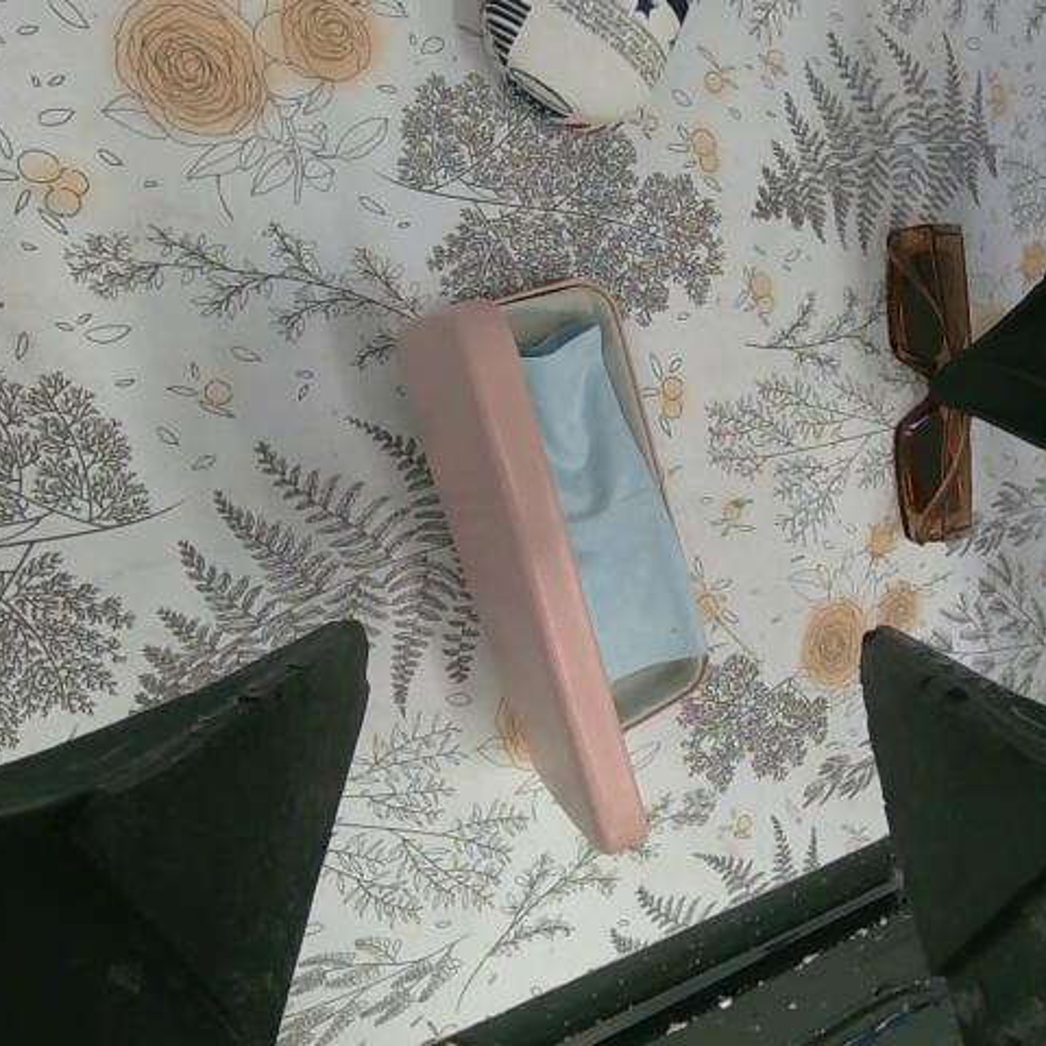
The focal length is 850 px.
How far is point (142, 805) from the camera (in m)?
0.079
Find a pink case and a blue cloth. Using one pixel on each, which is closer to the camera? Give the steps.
Pink case: at (508, 524), depth ~ 21.8 cm
Blue cloth: at (617, 502), depth ~ 32.5 cm
Comparison: 21.8 < 32.5
Closer: pink case
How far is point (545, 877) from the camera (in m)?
0.328
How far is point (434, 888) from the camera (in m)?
0.306
